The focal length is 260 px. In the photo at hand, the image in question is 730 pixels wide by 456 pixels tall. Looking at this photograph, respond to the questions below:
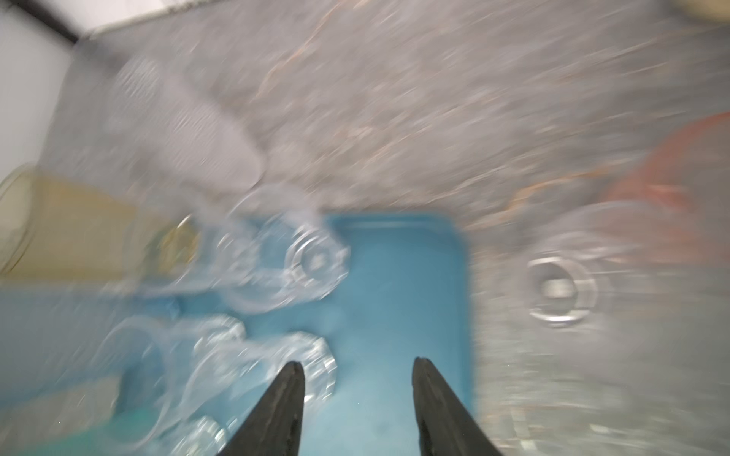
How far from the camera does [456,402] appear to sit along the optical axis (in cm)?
7.1

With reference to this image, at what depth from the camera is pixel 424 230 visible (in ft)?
0.78

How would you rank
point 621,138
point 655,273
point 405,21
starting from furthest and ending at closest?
point 405,21, point 621,138, point 655,273

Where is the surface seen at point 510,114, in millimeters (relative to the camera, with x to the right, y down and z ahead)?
(144, -98, 239)

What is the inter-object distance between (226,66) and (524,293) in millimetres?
449

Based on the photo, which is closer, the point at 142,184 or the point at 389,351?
the point at 389,351

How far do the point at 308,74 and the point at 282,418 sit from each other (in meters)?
0.34

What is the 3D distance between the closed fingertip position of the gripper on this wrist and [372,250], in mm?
157

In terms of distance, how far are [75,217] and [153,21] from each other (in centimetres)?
43.3

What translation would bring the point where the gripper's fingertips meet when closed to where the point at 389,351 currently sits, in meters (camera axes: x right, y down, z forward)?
(0.030, 0.053, 0.131)

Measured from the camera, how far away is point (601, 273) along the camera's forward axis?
196mm

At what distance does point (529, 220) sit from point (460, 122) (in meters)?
0.11

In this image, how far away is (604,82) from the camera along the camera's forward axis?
0.22 metres

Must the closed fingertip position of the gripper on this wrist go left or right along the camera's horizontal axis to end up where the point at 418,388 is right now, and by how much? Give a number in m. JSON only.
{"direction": "right", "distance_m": 0.022}

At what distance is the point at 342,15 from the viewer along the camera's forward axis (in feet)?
1.06

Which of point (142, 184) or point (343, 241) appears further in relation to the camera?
point (142, 184)

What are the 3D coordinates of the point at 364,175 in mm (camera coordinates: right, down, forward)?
(8, -50, 271)

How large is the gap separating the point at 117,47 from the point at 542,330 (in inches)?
29.10

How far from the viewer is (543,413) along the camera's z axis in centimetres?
19.0

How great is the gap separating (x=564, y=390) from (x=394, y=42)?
0.35 m

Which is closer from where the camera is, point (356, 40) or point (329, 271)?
point (329, 271)

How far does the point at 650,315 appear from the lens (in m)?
0.18

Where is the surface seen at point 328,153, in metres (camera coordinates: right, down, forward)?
(-0.032, -0.077, 0.289)

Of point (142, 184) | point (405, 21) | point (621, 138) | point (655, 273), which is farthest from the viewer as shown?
point (142, 184)

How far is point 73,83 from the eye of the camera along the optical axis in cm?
48.3

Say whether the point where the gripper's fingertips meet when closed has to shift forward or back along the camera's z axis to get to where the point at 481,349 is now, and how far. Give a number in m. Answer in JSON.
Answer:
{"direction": "forward", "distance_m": 0.115}

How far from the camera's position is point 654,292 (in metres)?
0.18
